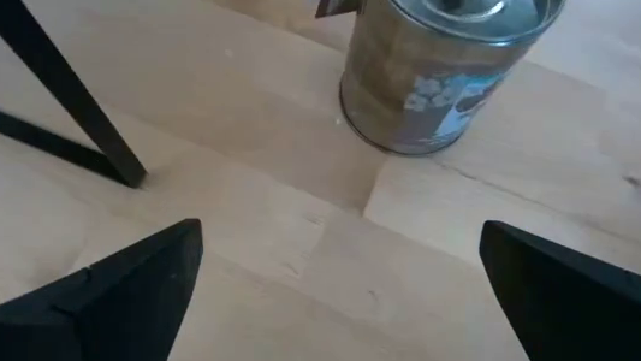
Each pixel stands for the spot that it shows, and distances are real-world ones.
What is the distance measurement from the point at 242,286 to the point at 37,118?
145 millimetres

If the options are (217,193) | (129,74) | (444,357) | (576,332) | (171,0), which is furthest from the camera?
(171,0)

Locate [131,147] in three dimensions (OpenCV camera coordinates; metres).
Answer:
(-0.100, -0.018, 0.203)

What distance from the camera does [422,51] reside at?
0.478 feet

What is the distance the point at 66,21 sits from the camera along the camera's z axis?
0.757 feet

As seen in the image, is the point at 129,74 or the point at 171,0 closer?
the point at 129,74

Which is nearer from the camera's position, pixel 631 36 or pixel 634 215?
pixel 634 215

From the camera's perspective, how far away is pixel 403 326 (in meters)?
0.180

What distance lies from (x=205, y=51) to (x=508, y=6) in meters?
0.164

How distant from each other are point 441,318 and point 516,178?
88mm

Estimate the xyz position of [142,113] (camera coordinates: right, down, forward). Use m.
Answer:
(-0.098, -0.037, 0.211)

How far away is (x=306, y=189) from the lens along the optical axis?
202mm

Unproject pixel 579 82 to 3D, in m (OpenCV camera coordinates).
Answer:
(0.161, -0.061, 0.243)

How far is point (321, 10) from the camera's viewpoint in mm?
198

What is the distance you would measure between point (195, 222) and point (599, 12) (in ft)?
1.004

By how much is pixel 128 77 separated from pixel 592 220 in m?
0.266

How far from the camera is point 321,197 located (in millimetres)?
201

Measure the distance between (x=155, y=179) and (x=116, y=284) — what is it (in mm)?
141

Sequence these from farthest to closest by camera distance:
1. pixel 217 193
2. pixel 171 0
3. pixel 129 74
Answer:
pixel 171 0 → pixel 129 74 → pixel 217 193

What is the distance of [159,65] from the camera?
22.4 cm

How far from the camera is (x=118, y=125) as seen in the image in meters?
0.207

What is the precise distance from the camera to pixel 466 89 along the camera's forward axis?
16.0 centimetres

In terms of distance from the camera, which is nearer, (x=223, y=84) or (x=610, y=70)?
(x=223, y=84)
